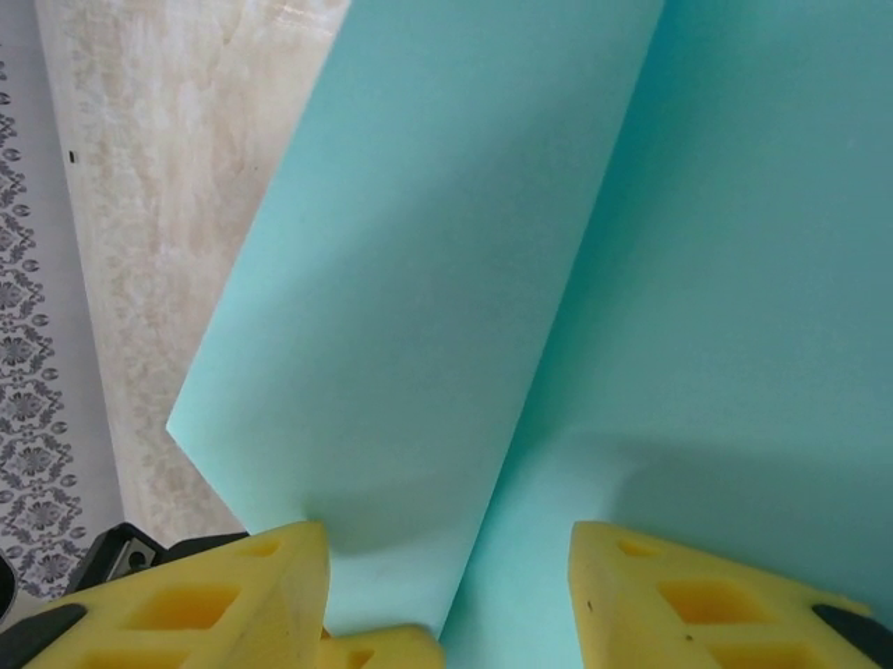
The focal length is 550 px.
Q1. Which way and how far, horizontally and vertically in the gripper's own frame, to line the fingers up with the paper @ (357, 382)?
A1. 15 mm to the left, 28 mm up.

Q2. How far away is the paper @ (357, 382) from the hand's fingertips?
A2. 33 mm.

